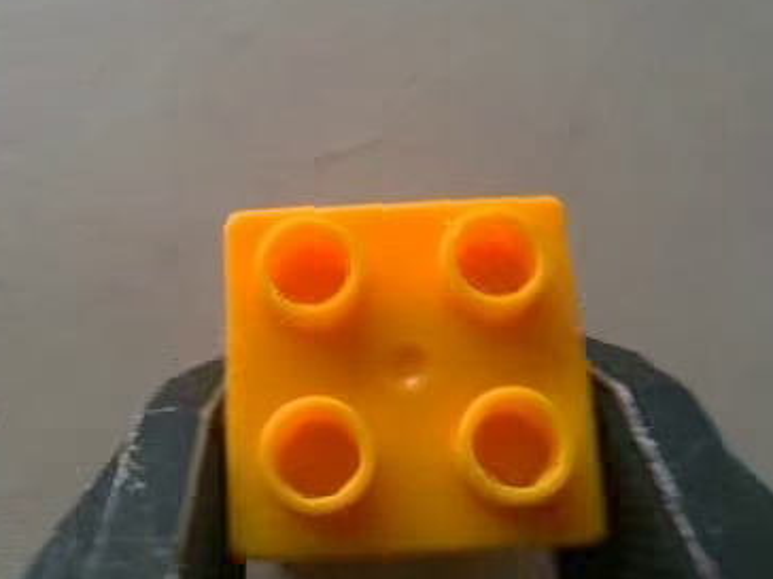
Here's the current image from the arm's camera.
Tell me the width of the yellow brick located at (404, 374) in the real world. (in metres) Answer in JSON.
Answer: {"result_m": 0.034}
